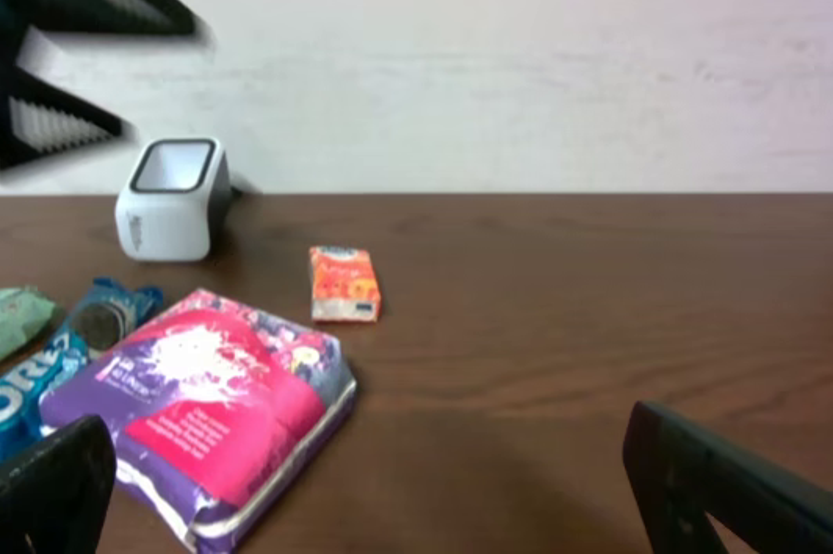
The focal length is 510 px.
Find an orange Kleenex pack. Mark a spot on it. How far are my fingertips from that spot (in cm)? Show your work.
Where the fingertips would meet: pixel (357, 456), depth ≈ 9.5 cm
Orange Kleenex pack: pixel (343, 279), depth ≈ 38.7 cm
Ahead = object depth − fingertip depth = 38.7 − 9.5 = 29.2 cm
Right of the fingertips ≈ -1.1 cm
Down from the fingertips ≈ -2.8 cm
Total distance = √(ahead² + right² + down²) = √(29.2² + (-1.1)² + (-2.8)²) = 29.4 cm
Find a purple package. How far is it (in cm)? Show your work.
Location: (218, 392)
Edge pixels: (127, 485), (274, 316)
Apparent size = √((274 − 127)² + (485 − 316)²) = 224 px
Actual size ≈ 11.9 cm
Distance from the camera = focal length × actual size / apparent size = 510 × 11.9 / 224 = 27.1 cm
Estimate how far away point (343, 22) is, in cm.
51.4
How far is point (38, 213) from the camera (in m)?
0.592
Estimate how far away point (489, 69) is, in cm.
52.9
